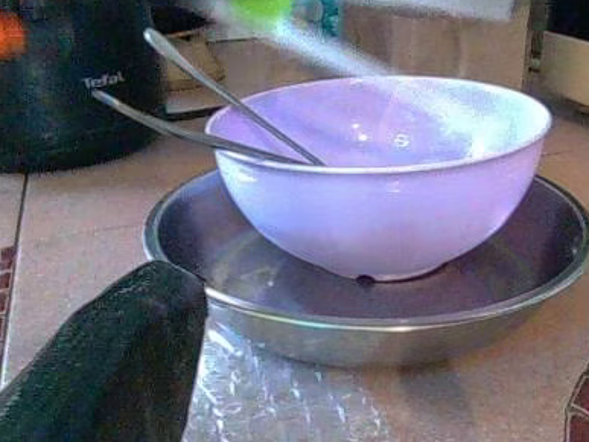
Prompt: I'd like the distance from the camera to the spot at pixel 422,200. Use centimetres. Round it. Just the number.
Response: 21

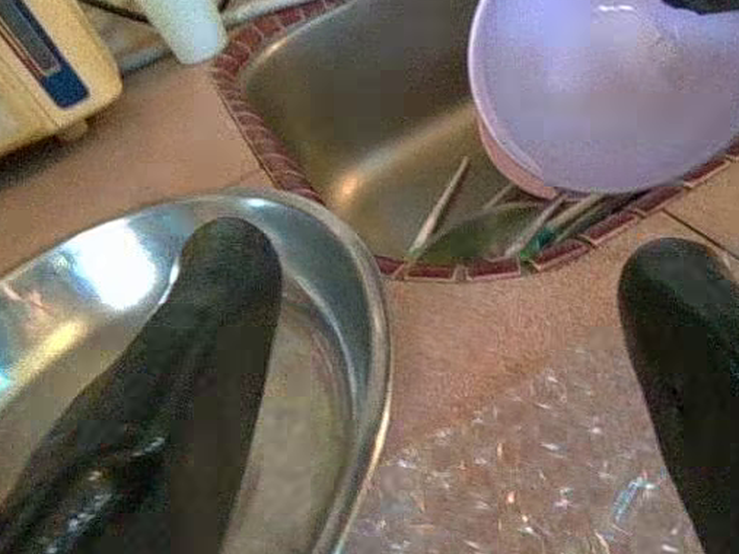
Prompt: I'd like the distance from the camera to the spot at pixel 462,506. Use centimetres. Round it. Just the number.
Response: 14

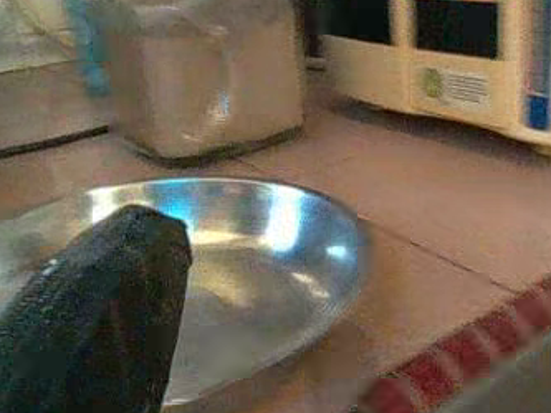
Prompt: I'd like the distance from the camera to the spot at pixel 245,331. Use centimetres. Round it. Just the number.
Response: 26

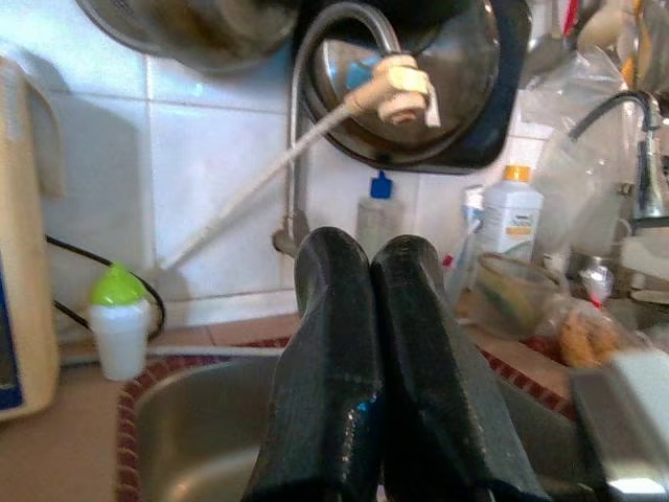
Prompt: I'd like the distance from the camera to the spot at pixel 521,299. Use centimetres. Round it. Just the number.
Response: 56

